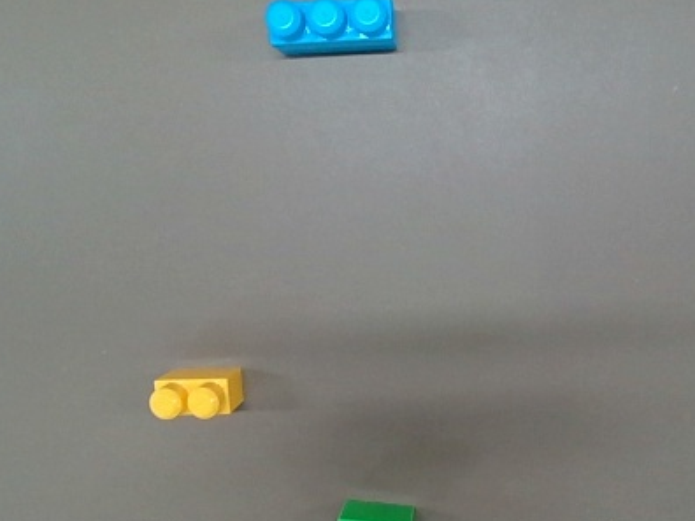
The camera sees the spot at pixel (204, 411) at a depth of 56.2 cm.
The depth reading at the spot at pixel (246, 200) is 58.8 cm.
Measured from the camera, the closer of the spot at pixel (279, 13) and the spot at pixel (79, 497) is the spot at pixel (279, 13).
